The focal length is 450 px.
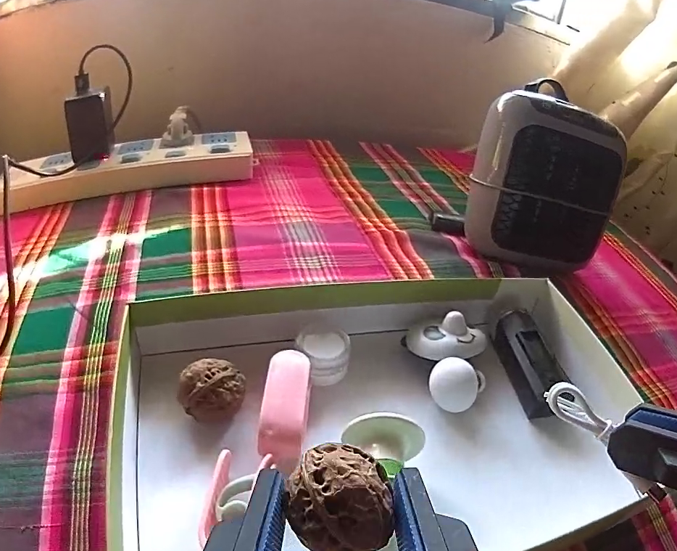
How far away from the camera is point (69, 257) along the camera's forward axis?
279 mm

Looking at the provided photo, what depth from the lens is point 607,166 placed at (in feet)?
0.92

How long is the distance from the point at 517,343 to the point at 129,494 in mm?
202

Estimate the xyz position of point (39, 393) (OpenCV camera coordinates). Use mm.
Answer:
(-152, 51, 183)

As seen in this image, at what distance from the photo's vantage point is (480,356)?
0.24 metres

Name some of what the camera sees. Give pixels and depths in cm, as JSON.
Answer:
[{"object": "brown walnut", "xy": [339, 510], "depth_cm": 9.4}, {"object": "open green-rimmed box", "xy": [526, 499], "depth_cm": 16.8}, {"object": "small white jar", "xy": [325, 350], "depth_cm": 20.4}, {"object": "pink clip", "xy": [285, 405], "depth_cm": 16.9}, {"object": "power strip", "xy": [120, 169], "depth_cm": 35.5}, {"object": "black battery holder", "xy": [530, 365], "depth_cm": 21.4}]

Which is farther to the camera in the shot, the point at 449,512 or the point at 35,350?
the point at 35,350

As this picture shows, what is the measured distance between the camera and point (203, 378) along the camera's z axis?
0.17 m

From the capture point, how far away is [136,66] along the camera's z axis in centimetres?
45.7

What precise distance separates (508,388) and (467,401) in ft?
0.13

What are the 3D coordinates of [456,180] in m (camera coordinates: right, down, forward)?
(0.127, -0.107, 0.472)

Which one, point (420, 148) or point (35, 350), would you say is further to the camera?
point (420, 148)

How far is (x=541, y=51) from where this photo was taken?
0.53 meters

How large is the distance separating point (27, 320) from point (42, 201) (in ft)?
0.56

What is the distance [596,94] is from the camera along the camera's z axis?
522mm

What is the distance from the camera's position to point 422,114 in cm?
56.6

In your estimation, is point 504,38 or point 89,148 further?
point 504,38

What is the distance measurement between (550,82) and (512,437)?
0.925ft
